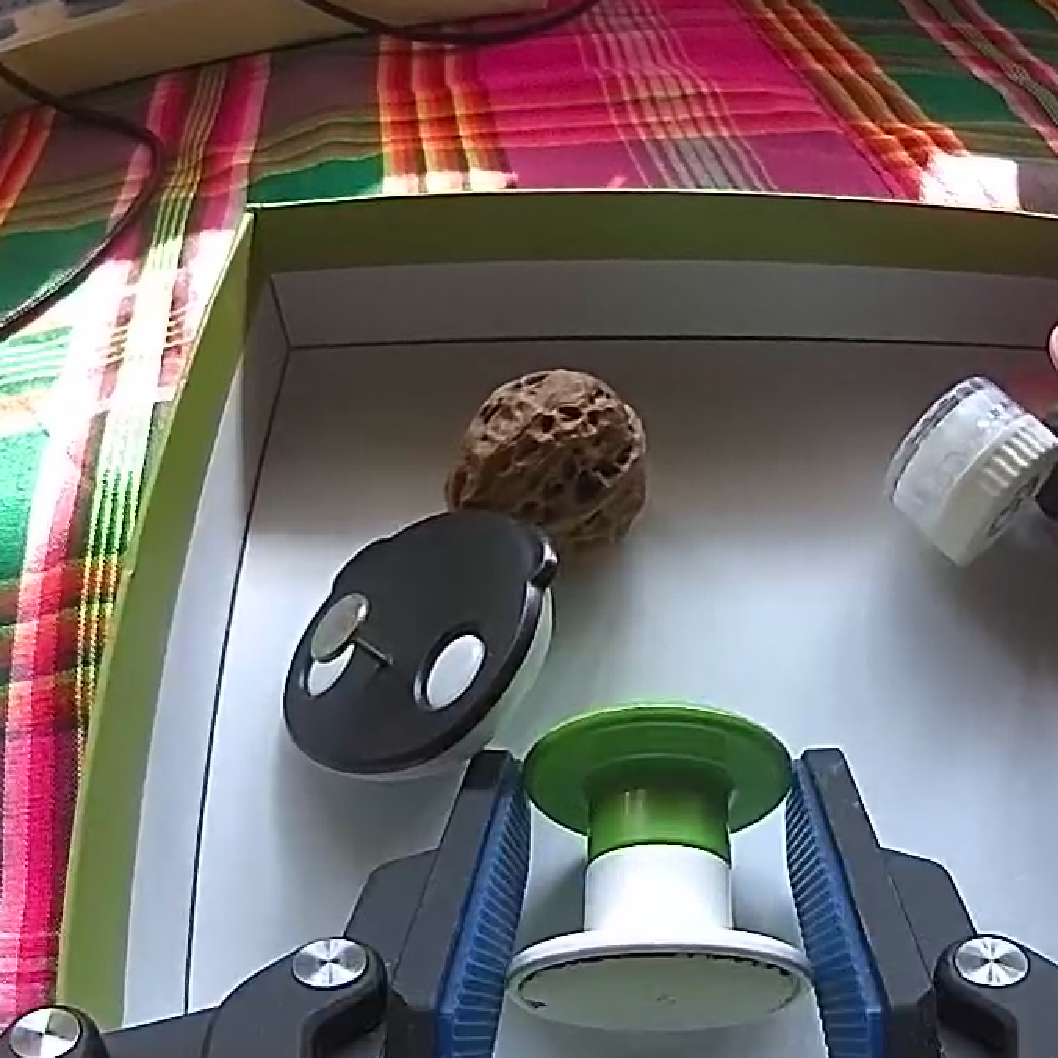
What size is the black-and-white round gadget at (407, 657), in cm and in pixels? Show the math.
Actual size ≈ 3.9 cm
Edge pixels: (346, 774), (484, 512)
Size in the image = sqrt((484 - 346)^2 + (774 - 512)^2) = 296 px
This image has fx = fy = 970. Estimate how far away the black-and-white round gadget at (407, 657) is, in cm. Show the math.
Depth = focal length * actual size / size in the image = 970 * 3.9 / 296 = 12.8 cm
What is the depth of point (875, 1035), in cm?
7.2
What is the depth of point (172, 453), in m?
0.124
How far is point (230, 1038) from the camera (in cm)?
6.6
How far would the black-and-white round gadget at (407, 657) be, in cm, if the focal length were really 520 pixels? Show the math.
Depth = focal length * actual size / size in the image = 520 * 3.9 / 296 = 6.9 cm
